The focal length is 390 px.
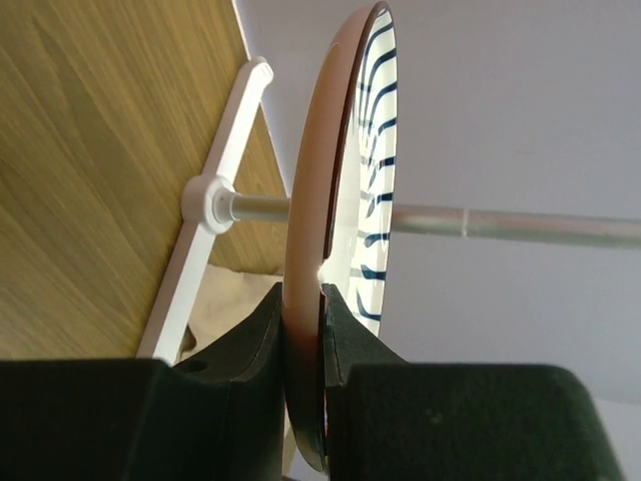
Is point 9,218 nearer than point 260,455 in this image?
No

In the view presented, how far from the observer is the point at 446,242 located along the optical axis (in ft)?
1.930

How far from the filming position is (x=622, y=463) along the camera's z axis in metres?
0.685

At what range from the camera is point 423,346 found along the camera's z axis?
802 millimetres

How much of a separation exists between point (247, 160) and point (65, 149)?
0.240 m

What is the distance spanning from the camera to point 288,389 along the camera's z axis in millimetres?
105

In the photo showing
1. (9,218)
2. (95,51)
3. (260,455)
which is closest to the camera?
(260,455)

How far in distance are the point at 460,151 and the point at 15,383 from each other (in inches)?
19.81

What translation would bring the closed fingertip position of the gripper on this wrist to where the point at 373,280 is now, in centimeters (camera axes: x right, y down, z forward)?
(4.0, 0.5, 11.6)

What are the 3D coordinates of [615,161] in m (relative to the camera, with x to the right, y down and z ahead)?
(0.327, -0.093, 0.434)

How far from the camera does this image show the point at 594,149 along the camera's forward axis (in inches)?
16.99

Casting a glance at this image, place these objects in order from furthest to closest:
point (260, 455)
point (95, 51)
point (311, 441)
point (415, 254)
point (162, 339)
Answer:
point (415, 254), point (162, 339), point (95, 51), point (311, 441), point (260, 455)

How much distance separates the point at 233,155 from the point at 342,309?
1.096 feet

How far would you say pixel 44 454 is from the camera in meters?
0.029

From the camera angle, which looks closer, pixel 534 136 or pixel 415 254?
pixel 534 136

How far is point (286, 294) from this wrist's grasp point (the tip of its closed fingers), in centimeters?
4.7

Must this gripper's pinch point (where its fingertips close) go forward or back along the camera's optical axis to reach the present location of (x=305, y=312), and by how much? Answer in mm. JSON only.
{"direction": "back", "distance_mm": 49}

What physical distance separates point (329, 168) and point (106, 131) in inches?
10.20

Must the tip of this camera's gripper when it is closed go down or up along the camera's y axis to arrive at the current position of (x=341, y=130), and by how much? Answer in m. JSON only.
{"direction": "up", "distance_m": 0.048}

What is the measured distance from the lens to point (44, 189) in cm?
24.9

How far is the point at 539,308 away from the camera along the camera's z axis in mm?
630

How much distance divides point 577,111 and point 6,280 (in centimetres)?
51.8

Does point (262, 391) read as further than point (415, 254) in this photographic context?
No

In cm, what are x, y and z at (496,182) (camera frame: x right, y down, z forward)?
(21.9, -7.9, 49.5)

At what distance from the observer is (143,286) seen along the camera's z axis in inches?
13.30

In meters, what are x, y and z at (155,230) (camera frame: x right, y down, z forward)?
(-0.148, -0.013, 0.345)

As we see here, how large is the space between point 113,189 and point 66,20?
0.375ft
